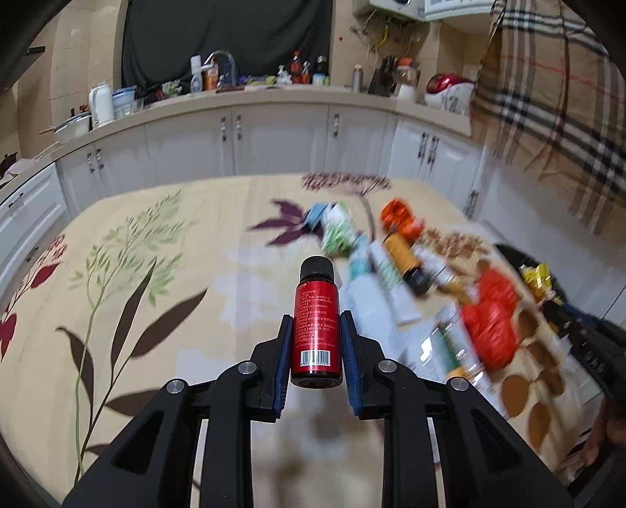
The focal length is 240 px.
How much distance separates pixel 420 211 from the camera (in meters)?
0.347

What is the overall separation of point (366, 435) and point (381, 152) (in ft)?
4.144

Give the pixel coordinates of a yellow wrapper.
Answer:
(539, 278)

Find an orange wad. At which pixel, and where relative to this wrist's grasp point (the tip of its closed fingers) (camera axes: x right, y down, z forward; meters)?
(399, 217), offset (0.100, -0.089, 0.142)

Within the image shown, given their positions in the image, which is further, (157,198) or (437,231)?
(157,198)

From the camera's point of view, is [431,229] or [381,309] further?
[431,229]

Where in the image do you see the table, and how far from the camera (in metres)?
(164,297), 0.193 metres

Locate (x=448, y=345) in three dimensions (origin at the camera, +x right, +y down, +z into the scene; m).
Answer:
(0.099, 0.062, 0.152)

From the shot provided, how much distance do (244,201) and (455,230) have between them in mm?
321

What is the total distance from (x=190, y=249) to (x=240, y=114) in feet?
3.010

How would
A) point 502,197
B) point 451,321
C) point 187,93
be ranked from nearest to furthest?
point 451,321, point 502,197, point 187,93

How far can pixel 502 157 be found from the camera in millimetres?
454

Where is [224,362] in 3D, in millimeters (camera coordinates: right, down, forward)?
(-66, 73, 154)

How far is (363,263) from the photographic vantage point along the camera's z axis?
0.231 m

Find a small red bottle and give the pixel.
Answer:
[316,332]

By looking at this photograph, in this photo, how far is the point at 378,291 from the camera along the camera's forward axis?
19.0 cm

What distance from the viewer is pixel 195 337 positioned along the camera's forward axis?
167 millimetres

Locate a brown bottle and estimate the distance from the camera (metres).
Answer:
[405, 258], 0.227 metres

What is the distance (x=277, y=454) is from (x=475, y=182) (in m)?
0.851

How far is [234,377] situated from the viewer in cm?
7.1

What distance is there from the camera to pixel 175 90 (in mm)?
1073

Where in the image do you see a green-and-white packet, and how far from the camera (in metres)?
[337, 235], 0.244 metres

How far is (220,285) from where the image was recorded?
21.3cm
